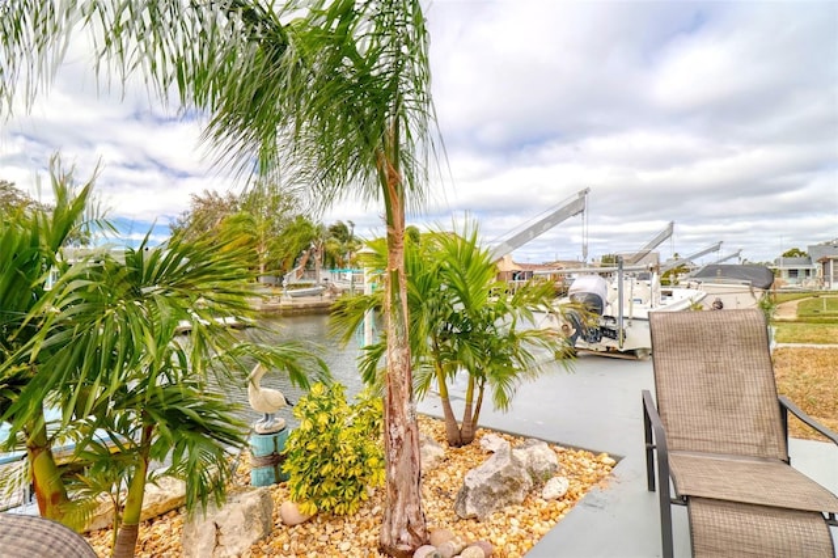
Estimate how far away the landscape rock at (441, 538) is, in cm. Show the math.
Edge pixels: (429, 537), (454, 537)
True size ≈ 13.5 cm
Size in the image = 454 - 429 = 25 px
Focal length ≈ 390 px
Distance from the camera = focal length · true size / size in the image = 390 · 13.5 / 25 = 210.6 cm
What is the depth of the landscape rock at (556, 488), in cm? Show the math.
Edge pixels: (542, 488), (568, 488)
True size ≈ 17.5 cm
Size in the image = 568 - 542 = 26 px
Distance from the camera = focal length · true size / size in the image = 390 · 17.5 / 26 = 262.5 cm
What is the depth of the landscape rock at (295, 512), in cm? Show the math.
Edge pixels: (279, 515), (311, 515)
True size ≈ 18.7 cm
Size in the image = 311 - 279 = 32 px
Distance from the camera = focal length · true size / size in the image = 390 · 18.7 / 32 = 227.9 cm
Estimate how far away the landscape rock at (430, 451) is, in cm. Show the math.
Edge pixels: (422, 434), (423, 472)
True size ≈ 30.0 cm
Size in the image = √((423 - 422)² + (472 - 434)²) = 38 px
Distance from the camera = focal length · true size / size in the image = 390 · 30.0 / 38 = 307.9 cm
